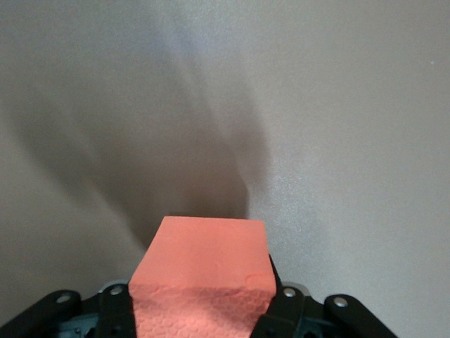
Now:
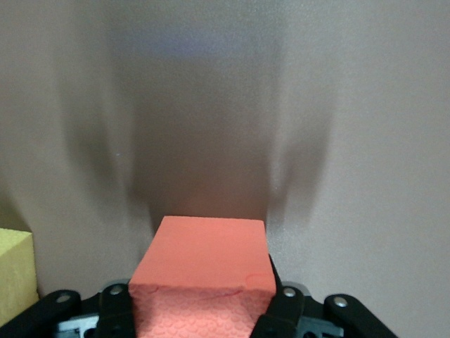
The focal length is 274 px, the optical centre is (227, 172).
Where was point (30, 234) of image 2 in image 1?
out of view
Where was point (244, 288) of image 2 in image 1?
moved
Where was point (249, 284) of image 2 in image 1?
moved
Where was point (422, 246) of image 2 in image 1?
hidden
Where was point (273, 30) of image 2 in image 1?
hidden
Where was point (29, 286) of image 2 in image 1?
out of view
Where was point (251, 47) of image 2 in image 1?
hidden
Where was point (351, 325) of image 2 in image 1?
on the gripper
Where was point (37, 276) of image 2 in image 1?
out of view
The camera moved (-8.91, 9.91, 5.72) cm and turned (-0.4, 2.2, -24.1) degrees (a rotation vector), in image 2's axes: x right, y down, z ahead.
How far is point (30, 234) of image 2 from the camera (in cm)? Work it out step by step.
Match in image 1: out of view, so can't triangulate
Depth by eye: about 17.2 cm
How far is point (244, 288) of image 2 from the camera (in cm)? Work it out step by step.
Match in image 1: it moved, so can't triangulate
Depth by eye: about 10.8 cm
